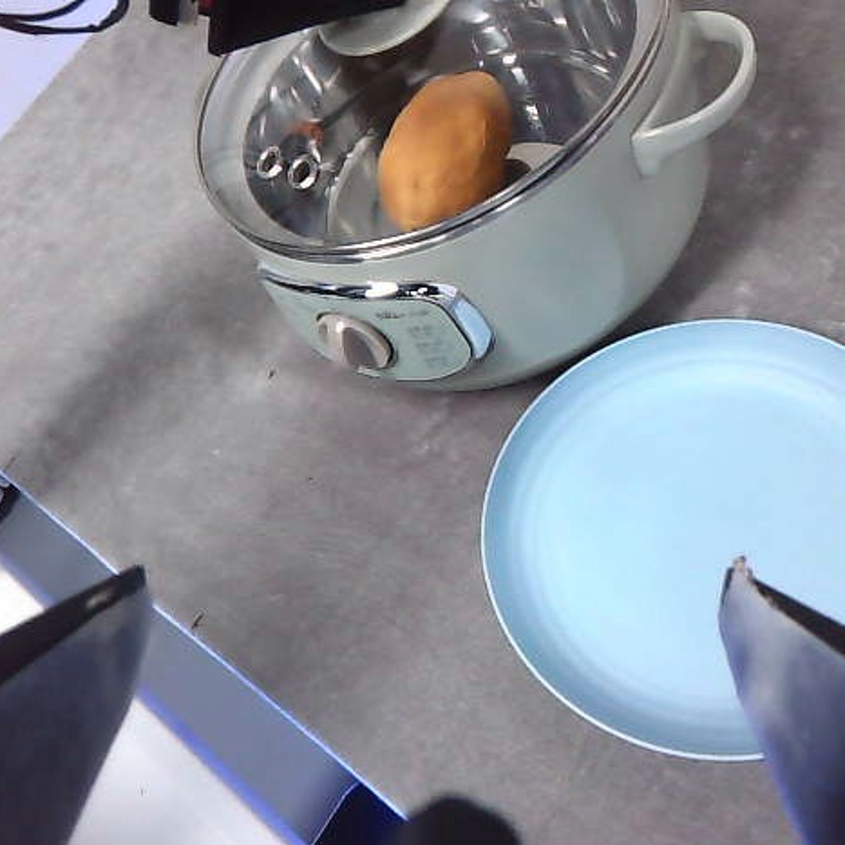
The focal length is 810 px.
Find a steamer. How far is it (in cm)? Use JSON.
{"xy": [532, 274], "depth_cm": 35.9}
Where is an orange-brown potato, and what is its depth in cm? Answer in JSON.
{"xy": [444, 151], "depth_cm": 40.7}
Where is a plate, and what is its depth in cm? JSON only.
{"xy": [722, 534], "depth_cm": 36.8}
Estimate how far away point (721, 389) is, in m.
0.40
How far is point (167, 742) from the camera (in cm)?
50.9
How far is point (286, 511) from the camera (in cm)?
47.1
